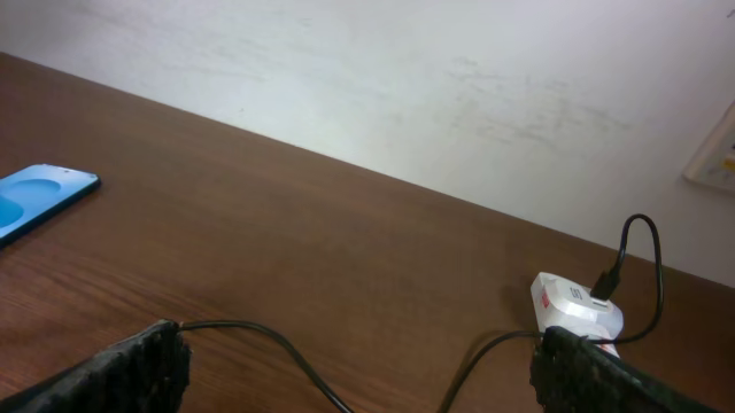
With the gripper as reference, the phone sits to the left.
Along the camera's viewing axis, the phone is 37.8cm out.
